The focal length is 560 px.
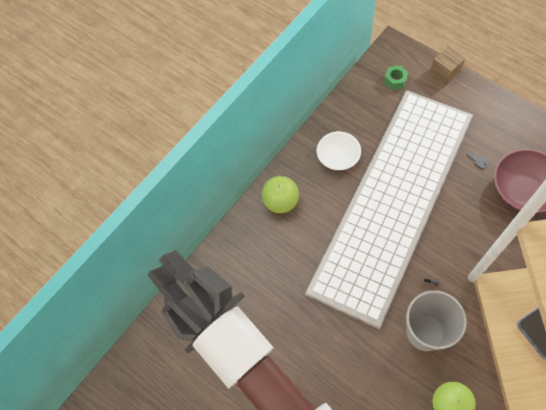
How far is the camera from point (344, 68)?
1.169m

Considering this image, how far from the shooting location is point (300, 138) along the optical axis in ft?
3.350

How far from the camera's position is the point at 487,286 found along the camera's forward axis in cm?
86.3

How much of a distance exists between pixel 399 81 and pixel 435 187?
0.732 feet

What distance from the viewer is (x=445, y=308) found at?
2.679ft

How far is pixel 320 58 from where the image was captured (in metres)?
1.039

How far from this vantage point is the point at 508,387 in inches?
31.32

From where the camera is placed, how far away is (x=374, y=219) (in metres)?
0.923

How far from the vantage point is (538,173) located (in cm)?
94.7

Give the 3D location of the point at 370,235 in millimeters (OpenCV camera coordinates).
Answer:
(163, 51, 911)

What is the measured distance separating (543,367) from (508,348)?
55mm

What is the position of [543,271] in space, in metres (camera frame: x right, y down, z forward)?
(0.328, 0.080, 0.654)

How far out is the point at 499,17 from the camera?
2.280m

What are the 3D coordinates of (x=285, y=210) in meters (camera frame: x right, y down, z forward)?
(0.021, 0.010, 0.930)
